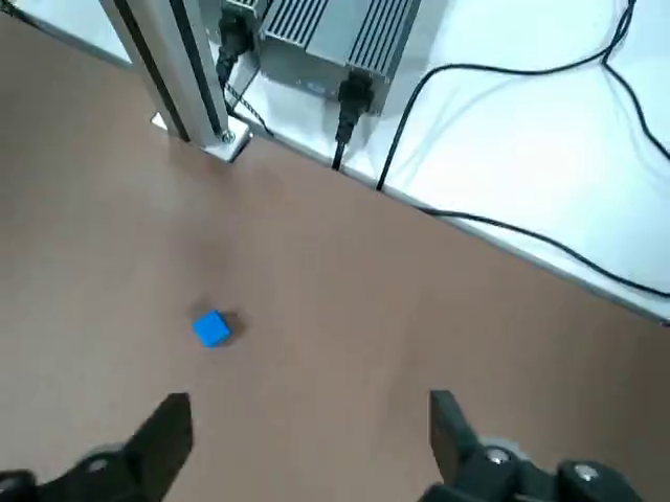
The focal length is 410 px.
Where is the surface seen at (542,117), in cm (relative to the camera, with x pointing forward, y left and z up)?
(39.9, -20.5, 13.4)

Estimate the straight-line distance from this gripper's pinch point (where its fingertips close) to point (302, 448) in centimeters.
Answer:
16.6

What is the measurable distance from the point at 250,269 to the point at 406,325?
0.134m

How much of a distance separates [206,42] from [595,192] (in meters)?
0.361

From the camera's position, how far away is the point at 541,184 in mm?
380

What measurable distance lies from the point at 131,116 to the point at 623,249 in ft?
1.505

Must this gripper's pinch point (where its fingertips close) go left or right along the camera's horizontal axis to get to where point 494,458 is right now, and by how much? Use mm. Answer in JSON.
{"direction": "right", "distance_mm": 46}

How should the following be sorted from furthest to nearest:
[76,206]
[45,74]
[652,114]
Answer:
[652,114]
[45,74]
[76,206]

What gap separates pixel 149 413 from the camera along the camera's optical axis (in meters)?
0.292

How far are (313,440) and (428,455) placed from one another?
8.7 centimetres

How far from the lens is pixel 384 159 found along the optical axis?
37.0 cm

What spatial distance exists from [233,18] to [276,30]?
3.9 cm

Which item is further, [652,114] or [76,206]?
[652,114]

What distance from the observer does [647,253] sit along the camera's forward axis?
0.372 meters

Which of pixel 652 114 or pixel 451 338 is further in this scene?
pixel 652 114

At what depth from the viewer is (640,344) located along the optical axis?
1.123 feet

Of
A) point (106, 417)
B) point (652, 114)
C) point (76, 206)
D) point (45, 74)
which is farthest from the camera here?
point (652, 114)

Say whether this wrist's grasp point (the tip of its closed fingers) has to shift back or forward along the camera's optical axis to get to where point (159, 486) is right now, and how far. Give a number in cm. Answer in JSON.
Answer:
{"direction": "back", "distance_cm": 4.2}

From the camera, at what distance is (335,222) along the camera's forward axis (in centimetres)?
34.5

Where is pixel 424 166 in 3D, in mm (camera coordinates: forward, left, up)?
(372, -81, 79)

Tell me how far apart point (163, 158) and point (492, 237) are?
0.296 meters

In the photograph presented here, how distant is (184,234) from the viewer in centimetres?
32.8

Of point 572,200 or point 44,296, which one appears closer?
point 44,296

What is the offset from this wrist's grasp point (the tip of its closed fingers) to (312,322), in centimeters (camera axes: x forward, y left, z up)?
(16.4, 1.0, 0.0)

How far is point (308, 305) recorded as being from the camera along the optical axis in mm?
323

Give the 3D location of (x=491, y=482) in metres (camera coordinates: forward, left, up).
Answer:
(0.086, -0.033, -0.049)

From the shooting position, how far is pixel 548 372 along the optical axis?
327 millimetres
